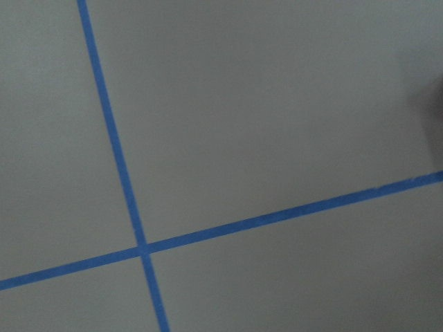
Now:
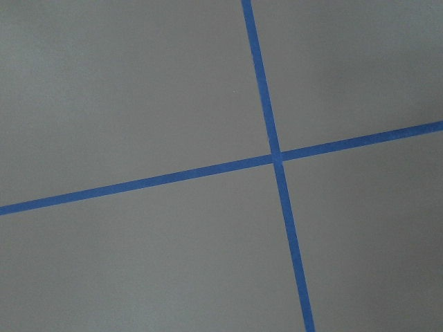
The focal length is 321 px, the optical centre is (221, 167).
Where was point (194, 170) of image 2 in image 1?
[62, 266]
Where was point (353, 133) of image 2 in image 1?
[218, 221]
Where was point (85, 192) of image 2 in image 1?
out of view
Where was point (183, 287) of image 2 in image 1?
out of view
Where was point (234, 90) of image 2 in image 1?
[99, 181]
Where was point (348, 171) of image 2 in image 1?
[216, 262]
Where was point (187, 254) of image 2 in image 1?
out of view
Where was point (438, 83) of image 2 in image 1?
[301, 166]
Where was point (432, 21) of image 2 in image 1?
[290, 103]
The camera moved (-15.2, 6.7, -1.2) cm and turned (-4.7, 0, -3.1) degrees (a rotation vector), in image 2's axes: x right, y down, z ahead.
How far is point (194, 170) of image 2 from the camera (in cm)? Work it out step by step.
Same point in image 1: (62, 266)
Lens distortion: small
With the camera's turn undone = (62, 266) rotated by (4.7, 0, 3.1) degrees = (61, 229)
Disparity in x = 61 - 194 = -133 px
Pixels from centre = 61 - 221 = -160 px
Depth = (focal length · move right - pixels from centre · move ahead) / disparity = (321 · (-15.2) - (-160) · (-1.2)) / (-133) = (-4879.2 - 192) / (-133) = -5071.2 / (-133) = 38.1 cm
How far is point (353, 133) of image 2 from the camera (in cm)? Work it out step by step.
Same point in image 1: (218, 221)
Lens distortion: small
With the camera's turn undone = (218, 221) rotated by (4.7, 0, 3.1) degrees = (216, 194)
Disparity in x = 216 - 353 = -137 px
Pixels from centre = 216 - 221 = -5 px
Depth = (focal length · move right - pixels from centre · move ahead) / disparity = (321 · (-15.2) - (-5) · (-1.2)) / (-137) = (-4879.2 - 6) / (-137) = -4885.2 / (-137) = 35.7 cm
